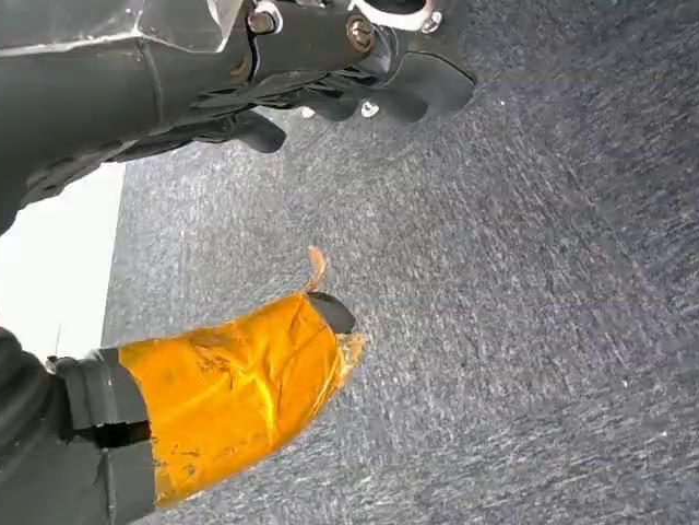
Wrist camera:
how far between point <591, 420> and point <441, 466>
I need it in inches. Leave out the unit.
Answer:
7.8
How far from the camera would you say point <257, 269> is in inches? Leave out the unit.
Answer:
41.7
Depth to point <595, 361>, please. I need it in inches. Leave out the unit.
Answer:
22.5
Who's farther from the camera here, point <613, 125> or point <578, 451>?
Answer:
point <613, 125>
Point <591, 420> or point <441, 466>, farther from camera?
Answer:
point <441, 466>
